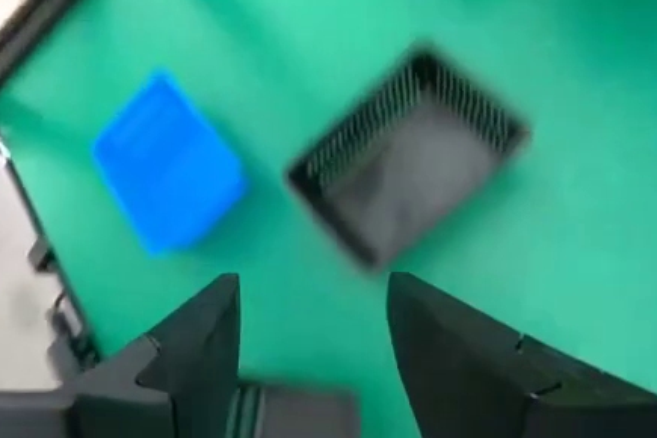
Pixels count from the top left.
Tell me the sideways distance I'd have to cover to line up with the blue basket @ <165, 162>. In millimetres, please.
left by 120 mm
find the forward offset of the blue basket @ <165, 162> from the fingertips along the tool axis
In millimetres, please.
418 mm
